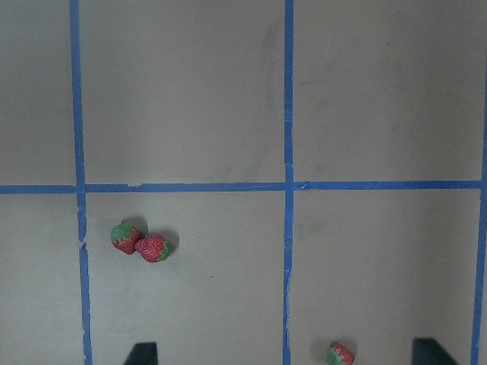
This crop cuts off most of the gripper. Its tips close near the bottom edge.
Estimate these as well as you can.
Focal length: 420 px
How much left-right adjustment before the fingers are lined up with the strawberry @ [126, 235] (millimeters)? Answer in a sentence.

In the left-right direction, the strawberry @ [126, 235] is displaced from the claw by 154 mm left.

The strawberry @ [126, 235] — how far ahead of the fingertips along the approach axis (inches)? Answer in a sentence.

In the pointing direction, the distance still to close between the jaws and the strawberry @ [126, 235] is 12.0 in.

